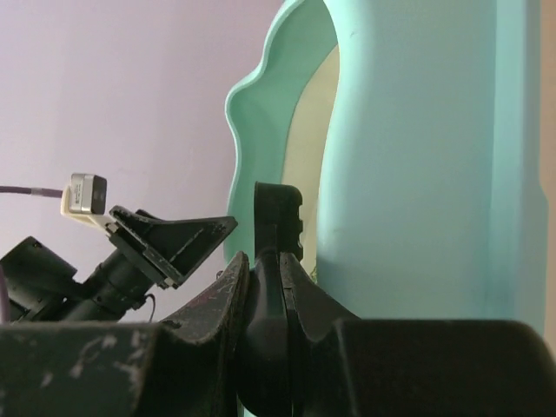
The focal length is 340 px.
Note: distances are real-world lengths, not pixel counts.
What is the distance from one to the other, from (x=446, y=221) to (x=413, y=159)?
29 mm

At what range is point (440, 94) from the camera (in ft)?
0.474

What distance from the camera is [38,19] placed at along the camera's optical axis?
2.002ft

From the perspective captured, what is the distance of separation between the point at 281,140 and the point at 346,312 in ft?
1.224

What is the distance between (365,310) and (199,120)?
0.639 metres

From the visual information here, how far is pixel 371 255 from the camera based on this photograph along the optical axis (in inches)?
5.38

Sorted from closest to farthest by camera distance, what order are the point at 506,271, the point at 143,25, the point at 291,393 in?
the point at 291,393
the point at 506,271
the point at 143,25

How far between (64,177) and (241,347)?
2.262 ft

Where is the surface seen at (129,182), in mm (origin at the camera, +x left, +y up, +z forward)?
(295, 56, 672)

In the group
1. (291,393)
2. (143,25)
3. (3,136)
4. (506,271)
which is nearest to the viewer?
(291,393)

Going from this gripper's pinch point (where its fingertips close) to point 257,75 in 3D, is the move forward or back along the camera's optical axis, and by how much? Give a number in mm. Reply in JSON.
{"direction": "forward", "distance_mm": 202}

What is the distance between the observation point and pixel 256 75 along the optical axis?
13.86 inches

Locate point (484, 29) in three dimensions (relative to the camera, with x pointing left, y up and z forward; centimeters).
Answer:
(-9.2, 8.1, 14.9)

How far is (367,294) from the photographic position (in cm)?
13.6

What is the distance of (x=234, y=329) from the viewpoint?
0.225 feet

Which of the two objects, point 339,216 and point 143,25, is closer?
point 339,216

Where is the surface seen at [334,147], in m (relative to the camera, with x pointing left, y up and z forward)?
(-0.024, 0.027, 0.144)

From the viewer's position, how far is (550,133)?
154mm

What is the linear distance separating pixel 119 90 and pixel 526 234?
2.313ft

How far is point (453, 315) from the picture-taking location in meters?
0.135

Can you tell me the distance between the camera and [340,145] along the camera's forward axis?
14.3 cm

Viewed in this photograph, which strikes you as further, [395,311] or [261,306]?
[395,311]

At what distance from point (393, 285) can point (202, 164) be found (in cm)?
62.0

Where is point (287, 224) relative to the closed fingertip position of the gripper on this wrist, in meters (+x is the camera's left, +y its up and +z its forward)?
(-0.009, 0.013, 0.036)

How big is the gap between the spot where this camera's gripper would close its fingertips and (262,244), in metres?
0.027

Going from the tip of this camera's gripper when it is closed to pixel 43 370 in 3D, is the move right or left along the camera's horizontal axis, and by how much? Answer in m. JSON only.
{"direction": "left", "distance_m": 0.018}

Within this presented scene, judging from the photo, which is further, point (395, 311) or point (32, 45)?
point (32, 45)
